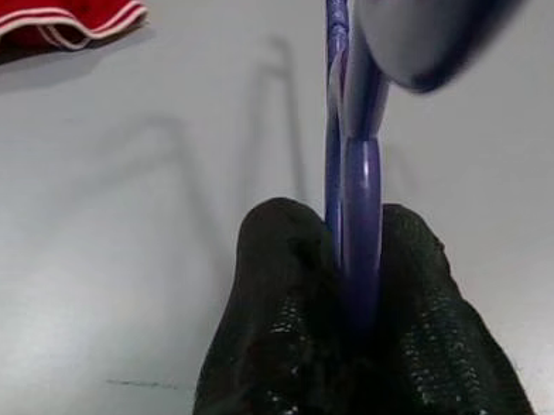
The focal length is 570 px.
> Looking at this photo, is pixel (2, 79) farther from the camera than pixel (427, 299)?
yes
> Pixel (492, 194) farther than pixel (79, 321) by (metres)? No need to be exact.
~0.07 m
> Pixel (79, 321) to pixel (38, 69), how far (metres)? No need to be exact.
~0.15 m
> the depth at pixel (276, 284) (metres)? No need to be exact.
~0.07 m
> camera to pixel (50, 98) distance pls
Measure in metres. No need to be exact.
~0.26 m
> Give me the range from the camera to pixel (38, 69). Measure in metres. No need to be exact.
~0.28 m
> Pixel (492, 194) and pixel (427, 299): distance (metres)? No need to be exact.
~0.20 m
